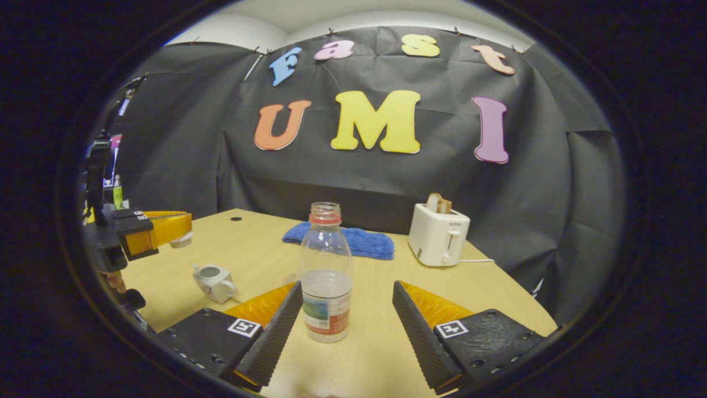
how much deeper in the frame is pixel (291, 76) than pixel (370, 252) 35.7 cm.
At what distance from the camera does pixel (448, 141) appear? 57.7 cm.
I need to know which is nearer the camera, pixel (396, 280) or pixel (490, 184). Pixel (396, 280).
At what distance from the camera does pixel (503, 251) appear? 50.0 cm.
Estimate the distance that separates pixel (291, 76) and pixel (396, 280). 131.9 cm.
